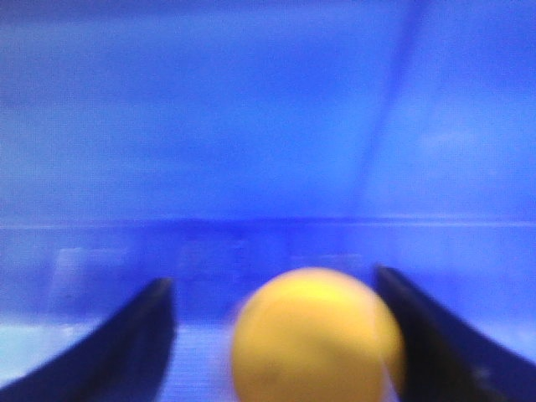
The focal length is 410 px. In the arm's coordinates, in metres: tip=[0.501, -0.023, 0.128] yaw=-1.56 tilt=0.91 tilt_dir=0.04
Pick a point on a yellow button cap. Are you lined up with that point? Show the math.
Yellow button cap: pixel (314, 335)
Where the gripper would land if lowered straight down: (275, 304)
Offset right in the picture ≈ 0.009 m
Offset up in the picture ≈ -0.013 m
Picture right, in the arm's axes = (cos(yaw), sin(yaw)) = (cos(-1.56), sin(-1.56)) = (0.011, -1.000)
Picture up, in the arm's axes = (-sin(yaw), cos(yaw)) = (1.000, 0.011)
Move = offset right * picture right + offset up * picture up = 0.009 * (0.011, -1.000) + (-0.013) * (1.000, 0.011) = (-0.013, -0.009) m
Target = tip + move = (0.501, -0.023) + (-0.013, -0.009) = (0.488, -0.032) m
Length of the move = sqrt((-0.013)^2 + (-0.009)^2) = 0.016 m
Lined up (within 0.02 m)? 0.016 < 0.02, so yes
